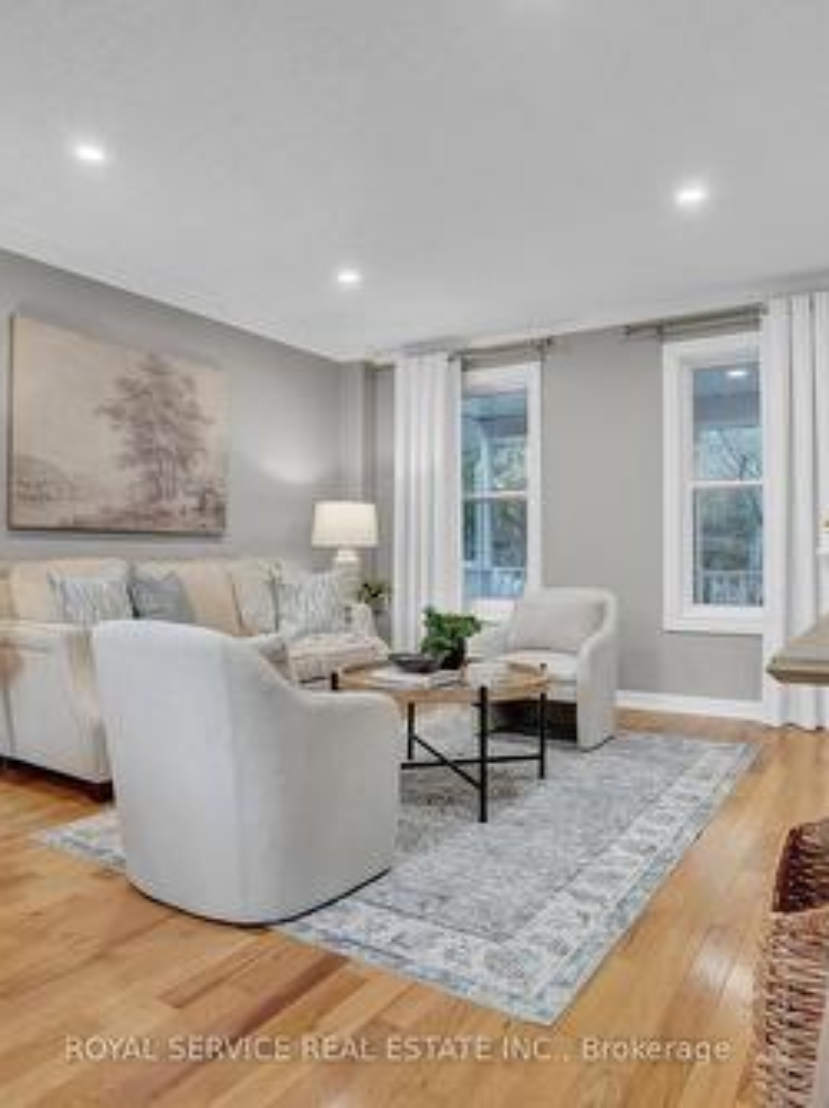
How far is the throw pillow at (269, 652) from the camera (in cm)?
221.9
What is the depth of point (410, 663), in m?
3.26
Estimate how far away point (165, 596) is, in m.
3.94
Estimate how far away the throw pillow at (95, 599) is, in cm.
351.0
